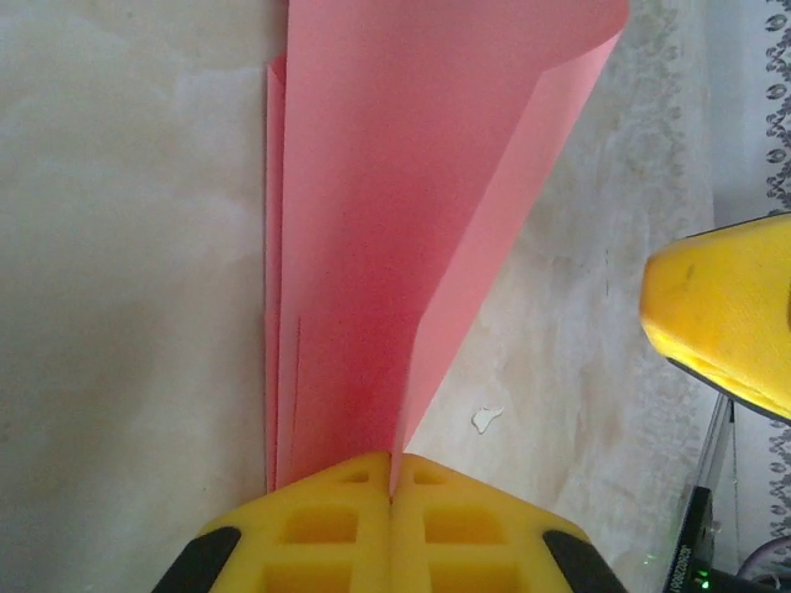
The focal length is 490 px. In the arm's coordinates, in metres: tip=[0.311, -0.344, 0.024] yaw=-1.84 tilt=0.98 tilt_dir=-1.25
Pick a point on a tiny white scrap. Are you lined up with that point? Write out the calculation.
Tiny white scrap: at (487, 419)
Spot straight below the gripper: (359, 469)
Offset right in the image ≈ 0.051 m
Offset up in the image ≈ 0.002 m
Image right, in the arm's axes = (cos(yaw), sin(yaw)) = (cos(-1.84), sin(-1.84)) = (-0.266, -0.964)
Image up, in the arm's axes = (-sin(yaw), cos(yaw)) = (0.964, -0.266)
Move = offset right * image right + offset up * image up = 0.051 * (-0.266, -0.964) + 0.002 * (0.964, -0.266) = (-0.012, -0.050) m
Target = tip + move = (0.311, -0.344) + (-0.012, -0.050) = (0.299, -0.394) m
Length of the move = sqrt((-0.012)^2 + (-0.050)^2) = 0.051 m
Lined up (within 0.02 m)? 0.051 >= 0.02, so no
